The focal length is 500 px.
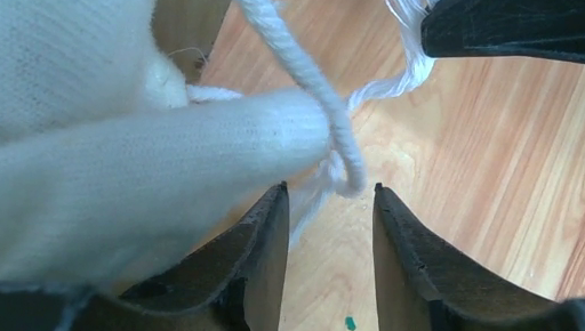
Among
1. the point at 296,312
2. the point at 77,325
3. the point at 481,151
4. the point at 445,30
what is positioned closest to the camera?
the point at 77,325

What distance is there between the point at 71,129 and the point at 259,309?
0.046 m

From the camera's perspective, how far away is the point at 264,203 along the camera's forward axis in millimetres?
127

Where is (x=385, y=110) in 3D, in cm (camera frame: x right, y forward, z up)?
(3.9, 20.3, 2.3)

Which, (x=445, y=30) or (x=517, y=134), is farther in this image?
(x=517, y=134)

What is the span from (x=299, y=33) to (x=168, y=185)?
14.4 centimetres

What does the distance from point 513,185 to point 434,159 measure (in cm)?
4.2

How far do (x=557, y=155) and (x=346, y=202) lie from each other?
0.109 meters

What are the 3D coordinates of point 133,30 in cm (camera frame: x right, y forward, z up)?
(-2.1, 6.5, 1.8)

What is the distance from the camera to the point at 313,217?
7.59 inches

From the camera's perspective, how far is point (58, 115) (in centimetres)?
6.3

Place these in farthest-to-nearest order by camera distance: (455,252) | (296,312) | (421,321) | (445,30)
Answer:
(296,312)
(445,30)
(455,252)
(421,321)

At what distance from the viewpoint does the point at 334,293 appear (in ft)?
0.640

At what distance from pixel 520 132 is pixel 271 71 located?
11.9 centimetres

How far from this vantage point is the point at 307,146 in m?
0.068

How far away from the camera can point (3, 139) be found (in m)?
0.062

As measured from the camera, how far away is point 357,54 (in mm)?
201

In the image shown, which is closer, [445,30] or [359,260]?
[445,30]

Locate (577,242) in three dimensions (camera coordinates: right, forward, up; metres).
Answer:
(0.136, 0.226, -0.037)

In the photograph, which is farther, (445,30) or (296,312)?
(296,312)

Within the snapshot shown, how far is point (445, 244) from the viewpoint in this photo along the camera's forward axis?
3.84 inches

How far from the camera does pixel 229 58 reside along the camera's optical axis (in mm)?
189
